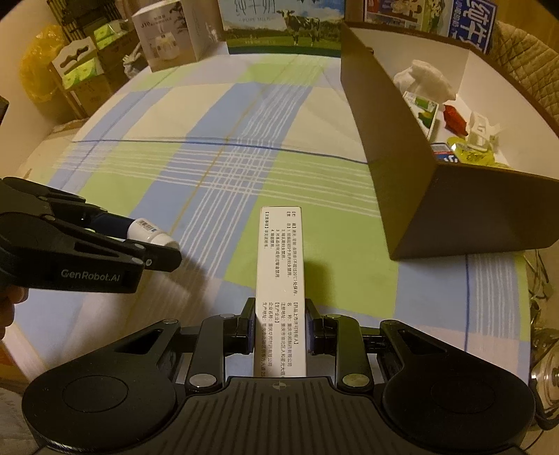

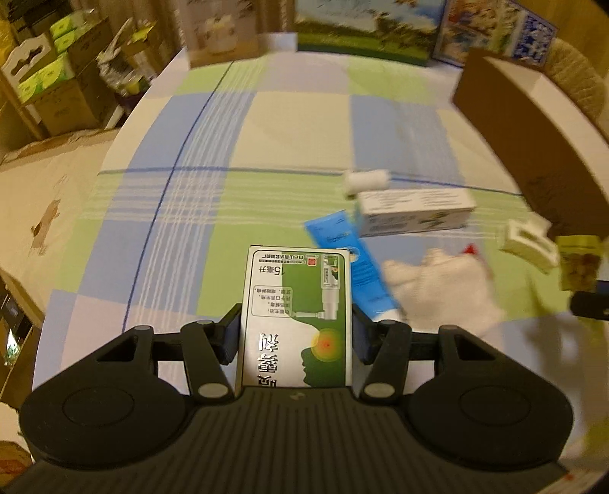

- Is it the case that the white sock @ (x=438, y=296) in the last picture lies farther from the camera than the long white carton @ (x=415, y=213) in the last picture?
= no
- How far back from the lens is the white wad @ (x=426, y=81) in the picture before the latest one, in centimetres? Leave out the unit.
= 29.3
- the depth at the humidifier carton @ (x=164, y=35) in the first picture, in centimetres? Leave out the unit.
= 41.8
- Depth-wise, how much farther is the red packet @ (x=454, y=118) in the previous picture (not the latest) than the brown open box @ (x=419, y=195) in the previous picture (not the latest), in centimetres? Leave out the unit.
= 13.6
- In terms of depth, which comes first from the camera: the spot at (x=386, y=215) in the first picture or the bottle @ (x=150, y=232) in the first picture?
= bottle @ (x=150, y=232) in the first picture
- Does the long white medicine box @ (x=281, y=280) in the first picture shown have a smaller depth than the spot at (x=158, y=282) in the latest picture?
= yes
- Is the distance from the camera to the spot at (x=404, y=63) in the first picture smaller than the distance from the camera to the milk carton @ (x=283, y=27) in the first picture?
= yes
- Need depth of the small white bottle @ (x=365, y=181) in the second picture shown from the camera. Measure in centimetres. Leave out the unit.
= 27.6
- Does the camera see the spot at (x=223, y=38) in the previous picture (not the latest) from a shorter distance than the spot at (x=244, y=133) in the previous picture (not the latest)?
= no
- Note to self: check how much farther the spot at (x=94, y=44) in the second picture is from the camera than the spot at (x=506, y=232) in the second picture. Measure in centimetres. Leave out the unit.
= 36.5
